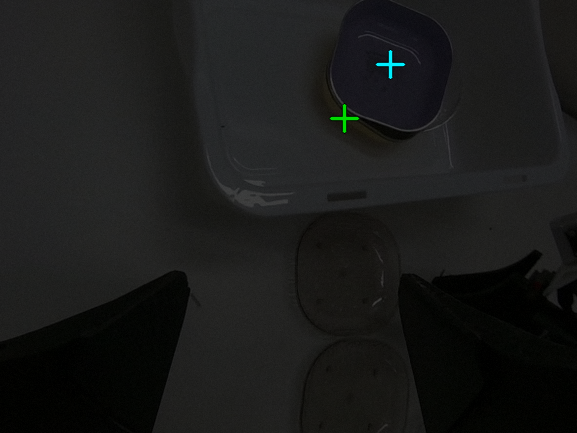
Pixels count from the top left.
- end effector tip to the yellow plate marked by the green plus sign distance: 34.8 centimeters
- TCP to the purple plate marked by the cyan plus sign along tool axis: 38.2 centimeters
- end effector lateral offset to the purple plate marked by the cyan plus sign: 10.8 centimeters right
